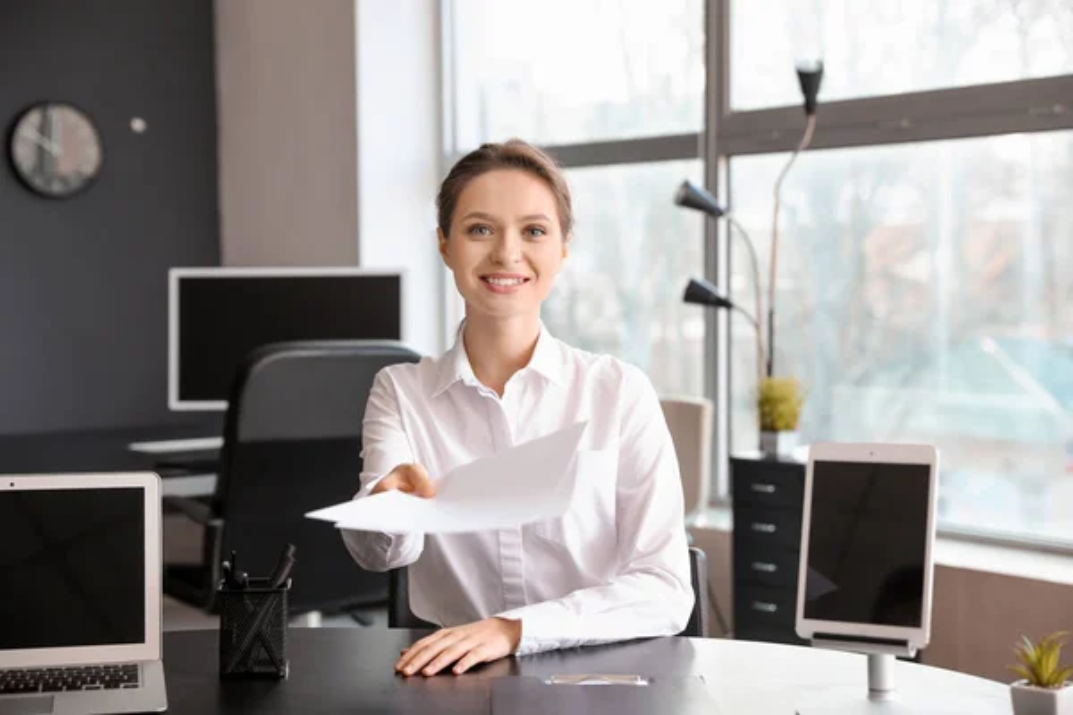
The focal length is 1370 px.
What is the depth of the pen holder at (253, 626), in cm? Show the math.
Edge pixels: (253, 586), (253, 677)
Physical size across the view: about 10.4 cm
Size in pixels = 677 - 586 = 91 px
Depth = focal length * physical size / size in pixels = 1370 * 10.4 / 91 = 156.6 cm
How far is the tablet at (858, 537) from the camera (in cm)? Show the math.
Edge pixels: (872, 444), (862, 652)
Physical size across the view: about 22.4 cm
Size in pixels = sqrt((872 - 862)^2 + (652 - 444)^2) = 208 px
Depth = focal length * physical size / size in pixels = 1370 * 22.4 / 208 = 147.5 cm
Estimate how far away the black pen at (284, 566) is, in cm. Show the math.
Edge pixels: (291, 543), (275, 589)
Physical size across the view: about 5.5 cm
Size in pixels = sqrt((291 - 275)^2 + (589 - 543)^2) = 49 px
Depth = focal length * physical size / size in pixels = 1370 * 5.5 / 49 = 153.8 cm
